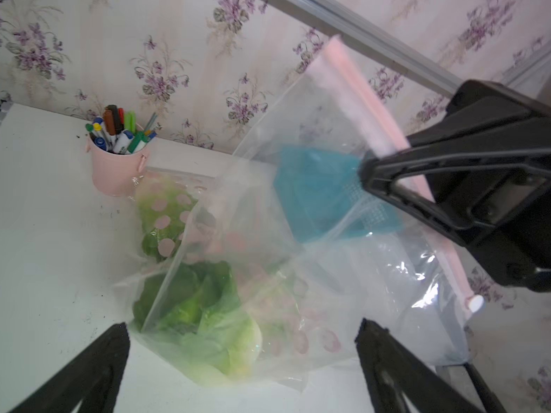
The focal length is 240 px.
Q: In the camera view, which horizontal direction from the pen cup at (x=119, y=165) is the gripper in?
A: Right.
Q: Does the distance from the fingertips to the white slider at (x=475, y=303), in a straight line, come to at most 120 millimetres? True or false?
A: False.
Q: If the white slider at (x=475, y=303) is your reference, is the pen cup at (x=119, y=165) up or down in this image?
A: Up.
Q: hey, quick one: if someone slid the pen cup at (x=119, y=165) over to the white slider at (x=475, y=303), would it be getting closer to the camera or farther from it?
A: Closer.
